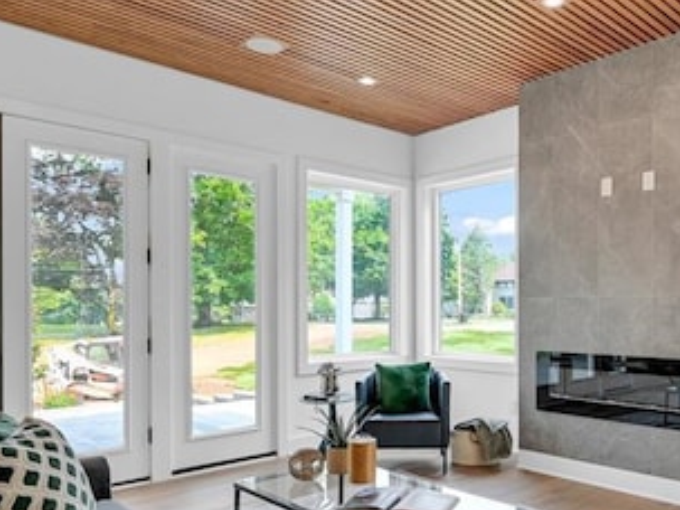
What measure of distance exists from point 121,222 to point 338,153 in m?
1.93

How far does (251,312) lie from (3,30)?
2.32 m

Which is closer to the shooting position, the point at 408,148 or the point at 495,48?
the point at 495,48

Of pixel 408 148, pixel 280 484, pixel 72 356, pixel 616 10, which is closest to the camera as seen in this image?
pixel 280 484

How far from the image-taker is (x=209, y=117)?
16.6ft

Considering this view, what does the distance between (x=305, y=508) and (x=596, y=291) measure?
263 cm

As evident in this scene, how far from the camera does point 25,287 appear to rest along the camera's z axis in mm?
4222

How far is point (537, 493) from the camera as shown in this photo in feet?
12.8

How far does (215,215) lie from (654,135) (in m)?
3.14

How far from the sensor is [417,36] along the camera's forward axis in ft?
13.4

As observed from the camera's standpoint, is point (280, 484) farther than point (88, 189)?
No

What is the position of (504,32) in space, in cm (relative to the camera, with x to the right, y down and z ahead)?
(102, -135, 392)

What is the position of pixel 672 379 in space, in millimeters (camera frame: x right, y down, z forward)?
(2072, 770, 3661)

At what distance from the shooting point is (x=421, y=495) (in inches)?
98.5

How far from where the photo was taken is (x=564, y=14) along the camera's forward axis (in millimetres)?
3646

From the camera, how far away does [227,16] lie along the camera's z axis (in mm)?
3975

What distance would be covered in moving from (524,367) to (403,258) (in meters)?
1.87

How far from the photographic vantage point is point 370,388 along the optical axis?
4.96m

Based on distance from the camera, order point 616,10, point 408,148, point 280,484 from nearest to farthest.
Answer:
point 280,484 < point 616,10 < point 408,148

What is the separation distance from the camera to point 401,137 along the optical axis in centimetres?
618

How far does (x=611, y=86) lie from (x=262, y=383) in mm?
3386

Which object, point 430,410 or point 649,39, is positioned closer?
point 649,39

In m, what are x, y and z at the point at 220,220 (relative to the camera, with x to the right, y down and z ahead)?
(-0.84, -0.24, 5.05)
